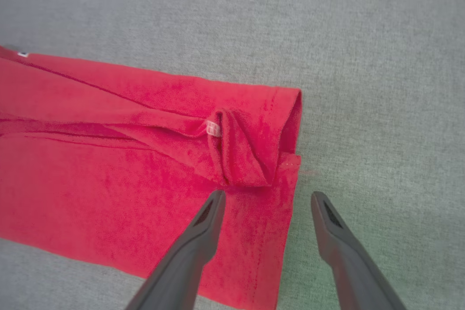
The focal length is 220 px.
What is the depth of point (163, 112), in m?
0.136
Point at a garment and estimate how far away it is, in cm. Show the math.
Pixel: (116, 140)
Endpoints: (115, 267), (145, 70)
Span in the image = sqrt((145 - 115)**2 + (267 - 70)**2) = 199 px
Actual span ~ 13.2 cm
Depth = focal length * actual span / span in the image = 220 * 13.2 / 199 = 14.6 cm
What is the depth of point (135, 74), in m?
0.150
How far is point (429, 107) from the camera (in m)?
0.141
